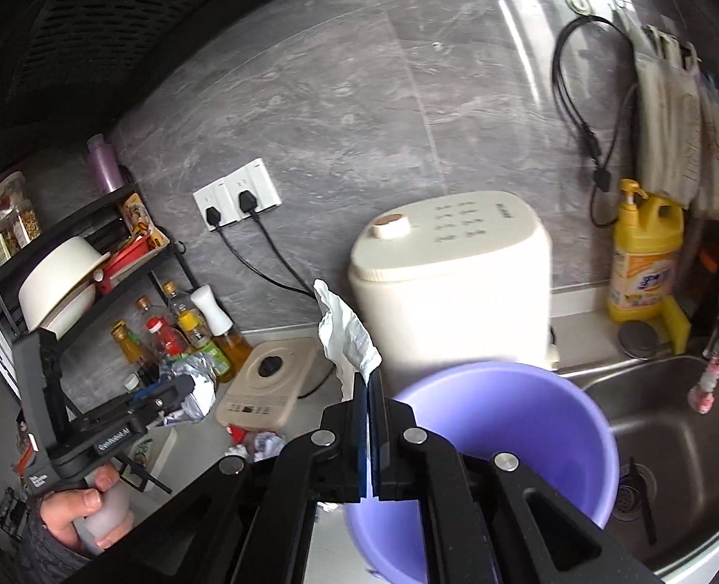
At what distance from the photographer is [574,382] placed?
0.329 meters

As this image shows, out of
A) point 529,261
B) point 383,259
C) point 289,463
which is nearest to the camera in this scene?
point 289,463

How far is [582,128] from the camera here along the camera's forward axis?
28.1 cm

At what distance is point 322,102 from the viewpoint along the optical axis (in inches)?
14.46

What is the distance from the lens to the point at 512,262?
0.209 metres

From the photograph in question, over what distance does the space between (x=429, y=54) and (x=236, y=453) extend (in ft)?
2.164

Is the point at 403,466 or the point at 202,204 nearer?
the point at 403,466

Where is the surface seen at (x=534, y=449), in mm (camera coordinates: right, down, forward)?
(171, 152, 222)

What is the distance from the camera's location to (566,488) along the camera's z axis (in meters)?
0.165

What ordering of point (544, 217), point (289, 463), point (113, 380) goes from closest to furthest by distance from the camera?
point (289, 463) < point (544, 217) < point (113, 380)

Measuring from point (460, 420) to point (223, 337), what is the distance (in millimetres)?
522

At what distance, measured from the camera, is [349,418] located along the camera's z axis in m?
0.090

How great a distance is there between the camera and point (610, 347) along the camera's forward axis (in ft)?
1.116

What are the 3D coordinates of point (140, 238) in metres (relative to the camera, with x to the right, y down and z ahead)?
(-0.437, -0.110, 0.467)

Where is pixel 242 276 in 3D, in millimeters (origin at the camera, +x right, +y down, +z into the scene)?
(-241, -33, 580)

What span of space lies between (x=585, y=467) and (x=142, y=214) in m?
0.797

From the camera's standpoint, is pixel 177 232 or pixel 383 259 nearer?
pixel 383 259

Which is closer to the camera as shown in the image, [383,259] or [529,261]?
[529,261]

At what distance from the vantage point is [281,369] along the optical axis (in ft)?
1.790

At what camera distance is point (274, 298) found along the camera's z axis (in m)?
0.591

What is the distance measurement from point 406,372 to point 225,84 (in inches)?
20.14

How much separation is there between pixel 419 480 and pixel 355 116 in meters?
0.430

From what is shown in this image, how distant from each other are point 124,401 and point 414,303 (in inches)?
11.19
